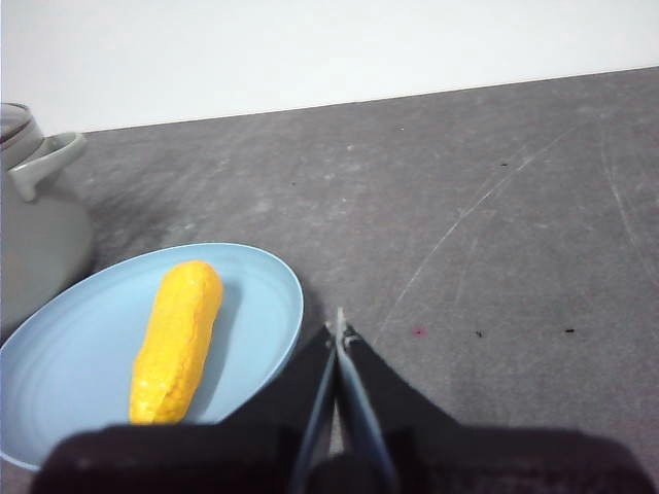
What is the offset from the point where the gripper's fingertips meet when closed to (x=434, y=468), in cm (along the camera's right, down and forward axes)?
(1.1, -0.1, -8.1)

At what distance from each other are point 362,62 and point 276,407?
27.13 inches

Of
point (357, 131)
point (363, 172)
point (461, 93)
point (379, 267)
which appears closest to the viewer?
point (379, 267)

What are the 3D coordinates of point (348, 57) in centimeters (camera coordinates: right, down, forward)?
(1.6, -28.3, 69.8)

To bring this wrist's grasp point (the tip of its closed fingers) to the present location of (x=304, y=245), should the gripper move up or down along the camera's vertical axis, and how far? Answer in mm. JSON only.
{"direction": "up", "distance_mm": 26}

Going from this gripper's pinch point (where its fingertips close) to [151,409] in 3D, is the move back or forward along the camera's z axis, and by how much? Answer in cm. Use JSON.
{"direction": "forward", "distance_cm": 10.6}

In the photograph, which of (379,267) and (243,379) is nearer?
(243,379)

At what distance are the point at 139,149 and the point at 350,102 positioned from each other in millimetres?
330

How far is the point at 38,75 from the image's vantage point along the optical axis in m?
0.764

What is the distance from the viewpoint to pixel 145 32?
27.91 inches

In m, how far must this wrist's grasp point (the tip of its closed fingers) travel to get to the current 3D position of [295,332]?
0.145

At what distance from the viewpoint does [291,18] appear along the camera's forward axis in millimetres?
675

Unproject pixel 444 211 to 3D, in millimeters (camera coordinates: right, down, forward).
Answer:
(96, -30, 416)

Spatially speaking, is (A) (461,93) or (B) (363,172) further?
(A) (461,93)

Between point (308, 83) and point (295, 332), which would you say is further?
point (308, 83)

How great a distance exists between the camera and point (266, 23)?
26.87 inches

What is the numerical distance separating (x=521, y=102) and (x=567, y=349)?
44.8 cm

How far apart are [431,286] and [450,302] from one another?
0.83 inches

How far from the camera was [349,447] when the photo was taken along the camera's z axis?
105 millimetres

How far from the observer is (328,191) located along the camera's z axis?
48.5cm

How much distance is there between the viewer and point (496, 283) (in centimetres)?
32.4

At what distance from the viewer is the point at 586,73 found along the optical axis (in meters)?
0.675

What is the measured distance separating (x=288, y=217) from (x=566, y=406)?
291 millimetres

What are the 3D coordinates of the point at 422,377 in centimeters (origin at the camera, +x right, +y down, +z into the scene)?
(4.9, 7.6, 26.6)

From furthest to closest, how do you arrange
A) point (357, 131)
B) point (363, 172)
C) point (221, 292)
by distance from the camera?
point (357, 131) > point (363, 172) > point (221, 292)

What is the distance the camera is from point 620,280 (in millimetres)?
307

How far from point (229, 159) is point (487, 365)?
453 mm
